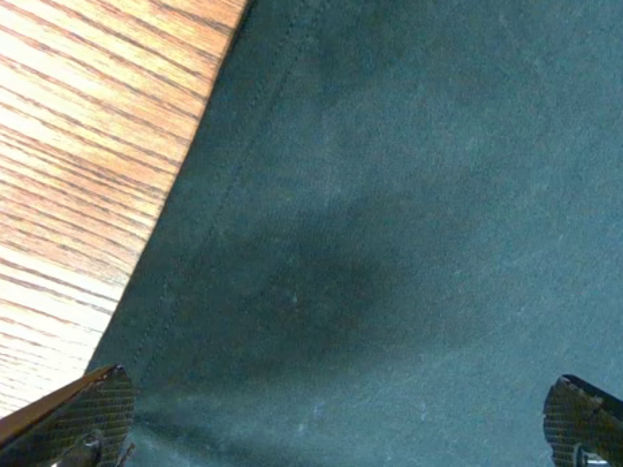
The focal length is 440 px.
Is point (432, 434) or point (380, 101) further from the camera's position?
point (432, 434)

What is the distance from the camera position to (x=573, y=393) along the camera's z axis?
3.20 inches

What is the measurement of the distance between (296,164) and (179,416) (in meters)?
0.112

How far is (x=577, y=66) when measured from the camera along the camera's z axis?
149mm

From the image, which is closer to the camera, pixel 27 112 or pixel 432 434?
pixel 27 112

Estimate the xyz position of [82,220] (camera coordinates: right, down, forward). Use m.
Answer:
(-0.079, -0.005, 0.158)

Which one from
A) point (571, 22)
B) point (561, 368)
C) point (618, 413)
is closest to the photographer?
point (618, 413)

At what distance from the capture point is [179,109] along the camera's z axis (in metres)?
0.149

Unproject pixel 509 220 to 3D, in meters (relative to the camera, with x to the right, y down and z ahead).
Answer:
(0.076, -0.005, 0.163)

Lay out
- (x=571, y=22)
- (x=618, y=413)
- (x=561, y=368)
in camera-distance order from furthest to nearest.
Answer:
(x=561, y=368)
(x=571, y=22)
(x=618, y=413)

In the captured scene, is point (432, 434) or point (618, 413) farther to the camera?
point (432, 434)

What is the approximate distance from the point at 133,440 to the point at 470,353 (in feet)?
0.467

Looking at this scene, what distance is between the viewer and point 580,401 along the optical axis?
0.079 metres

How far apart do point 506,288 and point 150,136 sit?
14.5cm

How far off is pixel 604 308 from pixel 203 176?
0.169 meters

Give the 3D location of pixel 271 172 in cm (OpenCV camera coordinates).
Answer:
(-1.4, -2.1, 15.5)

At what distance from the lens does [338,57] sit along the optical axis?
0.146 meters

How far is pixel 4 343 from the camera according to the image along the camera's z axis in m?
0.169

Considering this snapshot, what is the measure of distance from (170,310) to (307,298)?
5.2 cm

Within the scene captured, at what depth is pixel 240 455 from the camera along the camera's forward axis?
0.185 metres

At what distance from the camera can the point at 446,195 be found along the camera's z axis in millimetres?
160

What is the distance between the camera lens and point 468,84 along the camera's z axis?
149 mm

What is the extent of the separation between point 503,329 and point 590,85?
0.099m
